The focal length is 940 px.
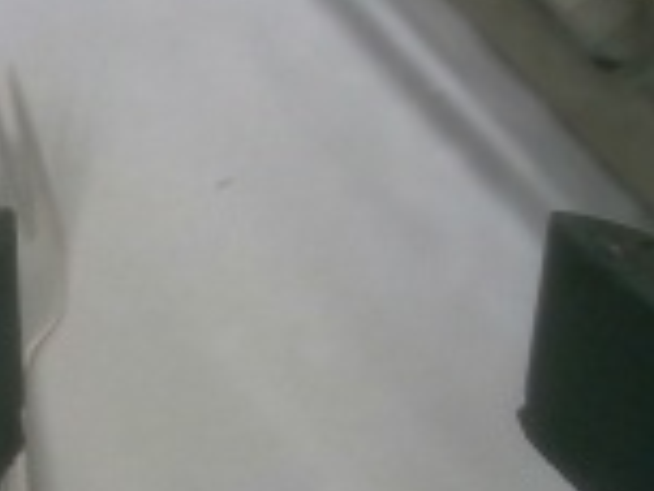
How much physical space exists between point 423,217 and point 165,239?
0.059m

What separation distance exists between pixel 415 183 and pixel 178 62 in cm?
6.5

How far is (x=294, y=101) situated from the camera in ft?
0.741

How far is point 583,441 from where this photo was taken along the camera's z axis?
96 millimetres

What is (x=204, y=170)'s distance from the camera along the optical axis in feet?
0.720

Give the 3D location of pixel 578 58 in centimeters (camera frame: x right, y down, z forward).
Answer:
(5.1, -3.9, 20.1)

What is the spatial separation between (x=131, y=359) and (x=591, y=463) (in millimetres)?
130

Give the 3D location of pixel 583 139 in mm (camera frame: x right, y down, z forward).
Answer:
(56, -24, 220)

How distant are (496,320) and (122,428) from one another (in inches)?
3.34

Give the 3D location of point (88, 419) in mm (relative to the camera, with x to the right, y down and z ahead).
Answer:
(-52, 38, 201)

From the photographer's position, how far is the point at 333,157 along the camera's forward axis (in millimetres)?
222

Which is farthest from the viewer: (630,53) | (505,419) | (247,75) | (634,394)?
(247,75)

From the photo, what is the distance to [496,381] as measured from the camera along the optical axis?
8.21 inches

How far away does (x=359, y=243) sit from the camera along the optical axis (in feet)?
0.709

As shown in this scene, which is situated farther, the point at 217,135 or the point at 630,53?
the point at 217,135

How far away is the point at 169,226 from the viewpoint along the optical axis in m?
0.215

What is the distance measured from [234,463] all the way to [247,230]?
0.052 m

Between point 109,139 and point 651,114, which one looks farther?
point 109,139

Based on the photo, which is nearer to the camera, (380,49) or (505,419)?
(505,419)

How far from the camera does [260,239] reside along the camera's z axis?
21.5cm

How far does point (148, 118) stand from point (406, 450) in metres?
0.097

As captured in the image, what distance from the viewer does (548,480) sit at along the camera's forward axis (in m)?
0.203

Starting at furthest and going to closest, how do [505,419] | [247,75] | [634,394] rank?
[247,75], [505,419], [634,394]
